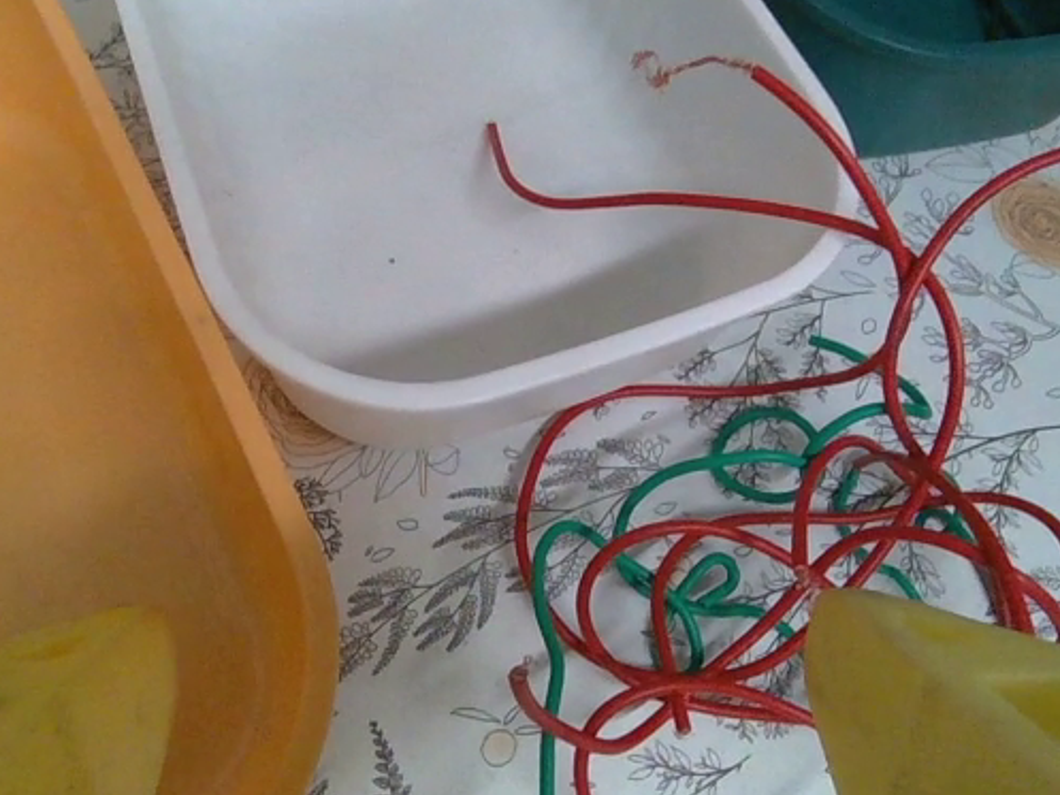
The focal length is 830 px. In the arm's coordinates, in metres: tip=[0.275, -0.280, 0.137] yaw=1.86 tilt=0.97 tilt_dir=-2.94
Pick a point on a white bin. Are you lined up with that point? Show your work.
White bin: pixel (402, 388)
Going straight down, the gripper lands at: (423, 724)
Offset right in the image ≈ -0.010 m
Offset up in the image ≈ 0.055 m
Image right, in the arm's axes = (cos(yaw), sin(yaw)) = (cos(1.86), sin(1.86)) = (-0.285, 0.958)
Image up, in the arm's axes = (-sin(yaw), cos(yaw)) = (-0.958, -0.285)
Move = offset right × image right + offset up × image up = -0.010 × (-0.285, 0.958) + 0.055 × (-0.958, -0.285) = (-0.050, -0.025) m
Target = tip + move = (0.275, -0.280) + (-0.050, -0.025) = (0.225, -0.305) m
Distance to move = √((-0.050)² + (-0.025)²) = 0.056 m
Lined up (within 0.02 m)? 0.056 ≥ 0.02, so no
